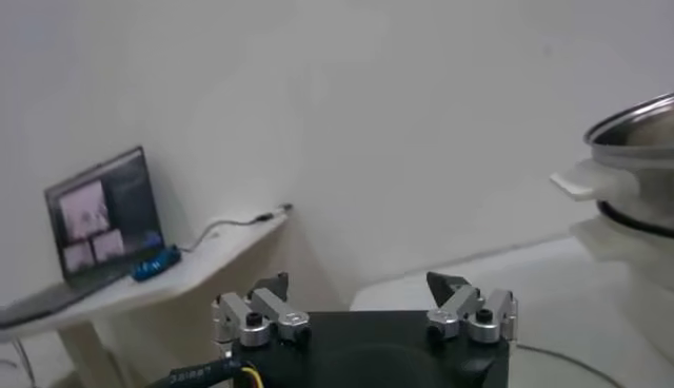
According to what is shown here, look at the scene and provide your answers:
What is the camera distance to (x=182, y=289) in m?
0.466

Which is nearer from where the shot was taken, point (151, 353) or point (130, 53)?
point (130, 53)

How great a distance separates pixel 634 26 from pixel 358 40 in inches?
17.30

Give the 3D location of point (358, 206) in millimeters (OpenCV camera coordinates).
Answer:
(46, 14, 741)

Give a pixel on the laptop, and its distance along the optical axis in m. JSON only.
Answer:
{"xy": [105, 228], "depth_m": 0.857}

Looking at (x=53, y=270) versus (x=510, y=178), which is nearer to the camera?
(x=510, y=178)

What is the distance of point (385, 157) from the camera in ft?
2.296

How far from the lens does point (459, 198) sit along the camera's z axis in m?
0.678

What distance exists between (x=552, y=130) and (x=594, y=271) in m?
0.248

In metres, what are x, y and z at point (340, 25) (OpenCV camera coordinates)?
(0.007, -0.331, 0.660)

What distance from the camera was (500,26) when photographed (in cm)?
58.7

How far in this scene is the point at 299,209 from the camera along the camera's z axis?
780mm

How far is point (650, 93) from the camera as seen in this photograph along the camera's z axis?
0.551 m

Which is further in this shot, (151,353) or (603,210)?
(151,353)

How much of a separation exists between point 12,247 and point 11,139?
13.85 inches

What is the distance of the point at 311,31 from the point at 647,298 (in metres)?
0.647

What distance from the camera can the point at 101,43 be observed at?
0.823m

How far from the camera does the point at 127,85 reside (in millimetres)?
830
